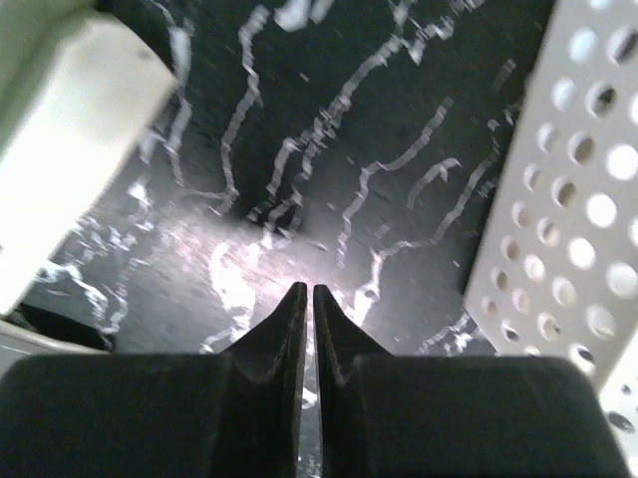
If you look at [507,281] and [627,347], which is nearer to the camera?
[627,347]

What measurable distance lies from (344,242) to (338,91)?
0.062 m

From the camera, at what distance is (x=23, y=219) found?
0.142m

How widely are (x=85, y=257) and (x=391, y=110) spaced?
5.22 inches

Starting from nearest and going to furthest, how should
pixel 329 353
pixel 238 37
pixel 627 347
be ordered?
pixel 329 353
pixel 627 347
pixel 238 37

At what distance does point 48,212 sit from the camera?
142mm

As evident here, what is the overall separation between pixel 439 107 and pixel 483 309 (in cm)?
9.1

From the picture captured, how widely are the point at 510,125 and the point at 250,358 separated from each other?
14.3 centimetres

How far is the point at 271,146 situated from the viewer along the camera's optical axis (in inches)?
5.76

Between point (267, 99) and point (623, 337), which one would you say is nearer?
point (623, 337)

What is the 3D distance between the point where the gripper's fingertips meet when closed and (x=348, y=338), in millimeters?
60

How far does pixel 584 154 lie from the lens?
12.3 centimetres

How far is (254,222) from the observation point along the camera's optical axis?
0.523ft

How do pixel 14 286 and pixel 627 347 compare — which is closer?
pixel 627 347

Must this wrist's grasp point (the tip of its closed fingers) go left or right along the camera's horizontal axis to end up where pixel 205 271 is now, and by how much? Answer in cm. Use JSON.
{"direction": "left", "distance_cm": 4.4}

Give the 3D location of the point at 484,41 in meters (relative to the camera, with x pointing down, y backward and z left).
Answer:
(-0.074, -0.142, -0.064)

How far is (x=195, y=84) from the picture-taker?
0.434 ft

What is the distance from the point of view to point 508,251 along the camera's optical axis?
159 millimetres

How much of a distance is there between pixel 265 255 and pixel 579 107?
124 millimetres

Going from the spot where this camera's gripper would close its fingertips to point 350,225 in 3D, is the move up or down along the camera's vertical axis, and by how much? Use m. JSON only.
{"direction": "up", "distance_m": 0.026}

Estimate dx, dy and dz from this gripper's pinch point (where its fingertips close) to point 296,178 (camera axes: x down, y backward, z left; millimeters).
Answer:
(-44, -4, 5)

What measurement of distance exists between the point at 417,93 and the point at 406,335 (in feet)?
0.390

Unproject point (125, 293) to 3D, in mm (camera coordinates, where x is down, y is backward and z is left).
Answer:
(21, -164, 79)

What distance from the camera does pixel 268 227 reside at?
161 mm

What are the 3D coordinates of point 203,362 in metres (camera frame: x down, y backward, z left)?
(0.011, -0.034, 0.009)

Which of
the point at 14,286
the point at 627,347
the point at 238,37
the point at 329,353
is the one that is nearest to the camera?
the point at 329,353

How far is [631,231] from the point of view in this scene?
0.349 ft
